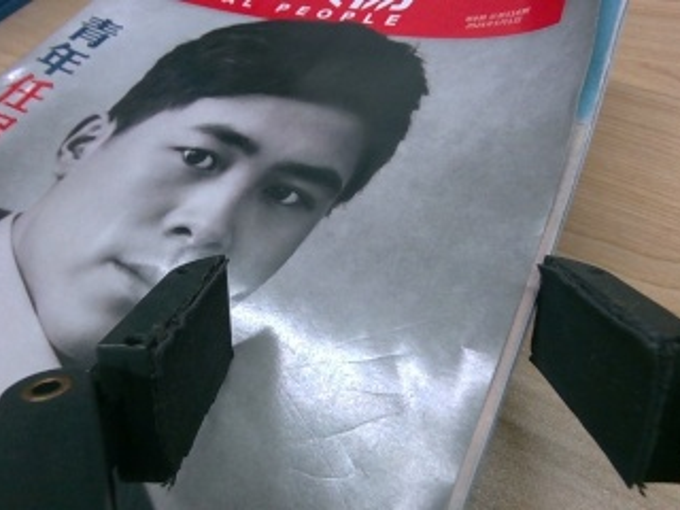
The camera sees the spot at pixel (134, 247) at a depth of 114 mm.
As the crow flies, the spot at pixel (134, 247) to the spot at pixel (137, 236) is 5 mm.
Of the spot at pixel (158, 88) and the spot at pixel (137, 236), the camera is farther from the spot at pixel (158, 88).
The spot at pixel (228, 105) appears at a camera distance of 155 mm.
The estimated depth of the spot at pixel (647, 117) from the camera is 177 mm.
The estimated distance from the spot at pixel (217, 158) to the spot at pixel (228, 105) is 25 mm.
The z-distance from the camera to the spot at pixel (217, 158) is 141 mm.
